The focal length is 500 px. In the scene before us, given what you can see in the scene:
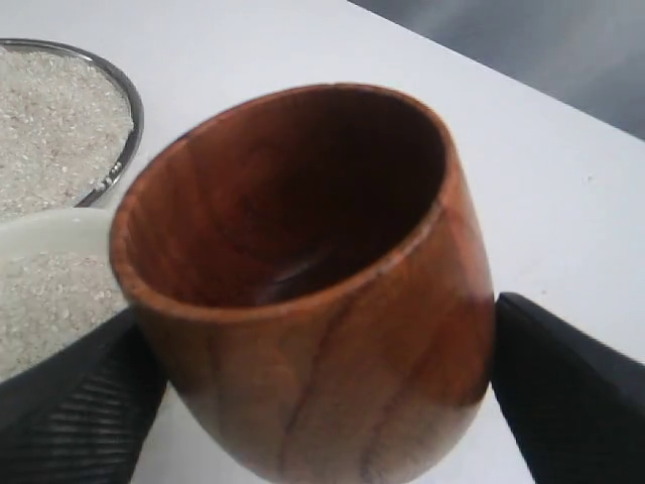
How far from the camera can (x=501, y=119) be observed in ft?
1.321

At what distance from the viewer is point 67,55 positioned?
1.211ft

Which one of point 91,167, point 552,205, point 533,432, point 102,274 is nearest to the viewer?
point 533,432

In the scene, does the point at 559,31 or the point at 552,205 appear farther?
the point at 559,31

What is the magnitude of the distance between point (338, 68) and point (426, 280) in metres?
0.389

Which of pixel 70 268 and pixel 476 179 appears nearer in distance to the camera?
pixel 70 268

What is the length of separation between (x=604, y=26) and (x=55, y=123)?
0.568 meters

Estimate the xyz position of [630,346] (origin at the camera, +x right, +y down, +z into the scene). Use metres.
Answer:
(0.171, 0.069, 0.278)

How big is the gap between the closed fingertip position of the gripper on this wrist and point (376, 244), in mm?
34

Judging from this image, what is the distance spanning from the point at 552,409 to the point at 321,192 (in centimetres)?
7.2

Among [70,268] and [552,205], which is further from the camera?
[552,205]

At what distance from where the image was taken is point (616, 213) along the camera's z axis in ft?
1.124

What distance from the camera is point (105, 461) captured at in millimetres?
90

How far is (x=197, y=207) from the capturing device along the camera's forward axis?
11.8cm

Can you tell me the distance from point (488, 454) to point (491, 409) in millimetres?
21

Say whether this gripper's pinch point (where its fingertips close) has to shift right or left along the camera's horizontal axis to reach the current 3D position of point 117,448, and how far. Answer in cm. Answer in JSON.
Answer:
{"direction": "left", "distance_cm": 4.0}

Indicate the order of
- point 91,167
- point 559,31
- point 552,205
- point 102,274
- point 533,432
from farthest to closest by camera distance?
point 559,31
point 552,205
point 91,167
point 102,274
point 533,432

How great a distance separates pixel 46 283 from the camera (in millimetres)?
233

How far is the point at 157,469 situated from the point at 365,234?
158mm

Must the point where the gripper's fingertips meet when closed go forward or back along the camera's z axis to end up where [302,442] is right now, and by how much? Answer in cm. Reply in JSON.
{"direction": "back", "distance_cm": 3.4}

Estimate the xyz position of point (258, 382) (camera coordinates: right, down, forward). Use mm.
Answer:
(-10, 25, 77)

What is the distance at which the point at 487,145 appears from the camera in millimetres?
380

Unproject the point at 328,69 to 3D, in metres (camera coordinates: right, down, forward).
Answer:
(0.006, -0.134, 0.435)

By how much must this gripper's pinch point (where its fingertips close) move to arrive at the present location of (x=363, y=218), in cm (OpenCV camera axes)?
(1.0, -3.5, 1.4)

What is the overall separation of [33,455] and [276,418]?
3.5 cm

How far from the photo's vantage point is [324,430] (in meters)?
0.084

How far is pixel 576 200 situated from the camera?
0.348 meters
